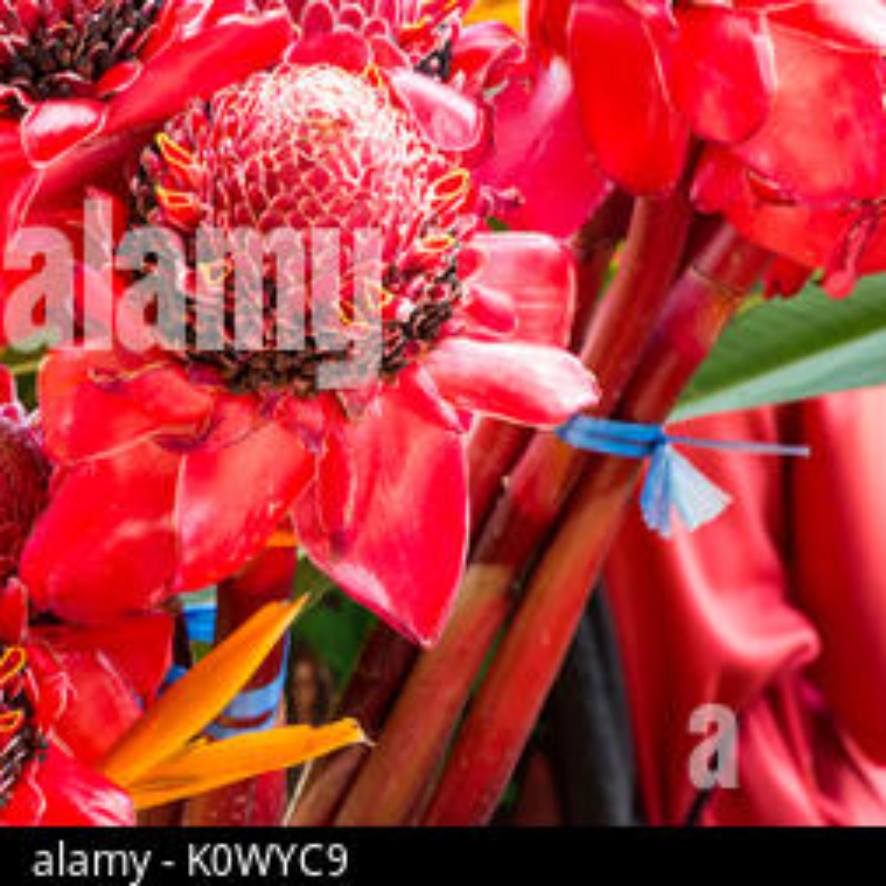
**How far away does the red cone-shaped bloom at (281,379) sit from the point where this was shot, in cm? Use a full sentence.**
The camera sees the red cone-shaped bloom at (281,379) at a depth of 75.0 centimeters.

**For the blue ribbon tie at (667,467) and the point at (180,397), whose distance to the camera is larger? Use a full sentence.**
Between the blue ribbon tie at (667,467) and the point at (180,397), the object deeper in the scene is the blue ribbon tie at (667,467).

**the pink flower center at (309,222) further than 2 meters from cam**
no

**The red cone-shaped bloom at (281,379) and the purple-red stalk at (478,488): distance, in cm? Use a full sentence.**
The actual distance between the red cone-shaped bloom at (281,379) and the purple-red stalk at (478,488) is close to 23.6 centimeters.

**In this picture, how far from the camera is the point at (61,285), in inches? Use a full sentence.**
Seen from the camera, the point at (61,285) lies at a depth of 30.2 inches.

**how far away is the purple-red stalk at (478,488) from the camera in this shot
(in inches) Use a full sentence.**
The z-distance from the camera to the purple-red stalk at (478,488) is 38.0 inches.

